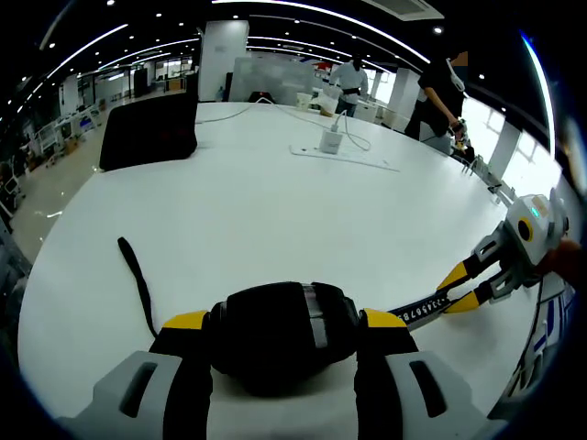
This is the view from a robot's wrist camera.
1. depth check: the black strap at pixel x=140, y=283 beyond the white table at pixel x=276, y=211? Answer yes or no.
no
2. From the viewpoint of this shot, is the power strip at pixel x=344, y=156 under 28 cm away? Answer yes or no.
no
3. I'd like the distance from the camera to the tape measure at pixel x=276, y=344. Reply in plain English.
The tape measure at pixel x=276, y=344 sits about 7.1 cm away.
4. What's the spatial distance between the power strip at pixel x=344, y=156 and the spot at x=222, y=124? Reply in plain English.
36.2 cm
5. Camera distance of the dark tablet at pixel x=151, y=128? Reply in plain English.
Around 28.1 cm.
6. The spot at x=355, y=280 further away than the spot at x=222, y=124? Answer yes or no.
no
